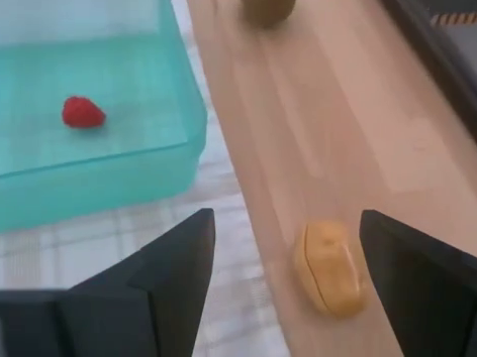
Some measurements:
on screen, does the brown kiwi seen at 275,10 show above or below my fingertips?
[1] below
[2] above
[2]
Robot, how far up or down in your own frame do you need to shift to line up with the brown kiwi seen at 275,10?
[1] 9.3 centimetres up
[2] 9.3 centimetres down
[1]
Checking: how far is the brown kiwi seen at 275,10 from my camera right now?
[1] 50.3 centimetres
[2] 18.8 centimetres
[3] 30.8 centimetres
[3]
